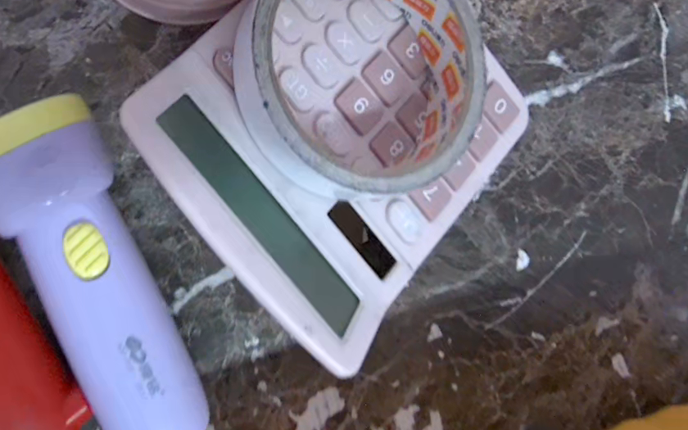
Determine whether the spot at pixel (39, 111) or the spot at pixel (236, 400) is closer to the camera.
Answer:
The spot at pixel (39, 111)
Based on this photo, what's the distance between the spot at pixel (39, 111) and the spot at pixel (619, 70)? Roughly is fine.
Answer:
26cm
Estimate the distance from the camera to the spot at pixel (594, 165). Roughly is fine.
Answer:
28cm
